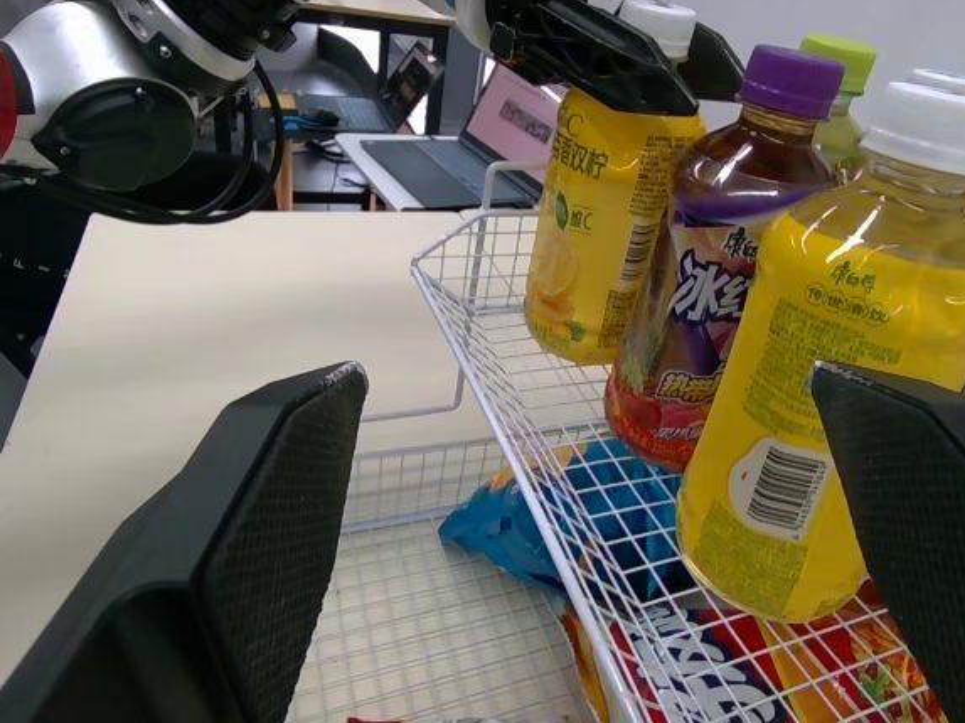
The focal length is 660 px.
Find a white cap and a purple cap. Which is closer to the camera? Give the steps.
White cap: pixel (933, 128), depth ≈ 14.4 cm
Purple cap: pixel (787, 81), depth ≈ 19.0 cm
Compare the depths: 14.4 < 19.0
Closer: white cap
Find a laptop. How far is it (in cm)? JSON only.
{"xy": [421, 159], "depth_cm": 127.8}
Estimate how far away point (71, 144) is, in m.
0.275
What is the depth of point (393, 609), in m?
0.336
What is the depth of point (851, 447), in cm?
9.2
